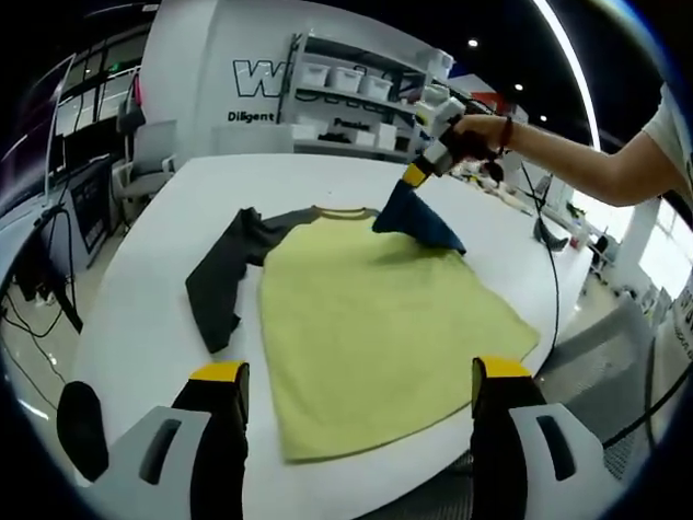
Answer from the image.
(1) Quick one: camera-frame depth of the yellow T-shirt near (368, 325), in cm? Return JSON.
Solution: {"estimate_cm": 25.0}
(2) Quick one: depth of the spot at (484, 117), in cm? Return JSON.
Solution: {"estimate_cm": 26.3}
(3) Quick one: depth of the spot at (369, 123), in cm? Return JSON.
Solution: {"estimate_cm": 272.3}
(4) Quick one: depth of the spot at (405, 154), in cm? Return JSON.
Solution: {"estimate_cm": 251.6}
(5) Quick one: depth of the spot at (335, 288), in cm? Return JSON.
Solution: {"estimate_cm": 29.3}
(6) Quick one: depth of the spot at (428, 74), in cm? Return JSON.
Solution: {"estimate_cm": 195.1}
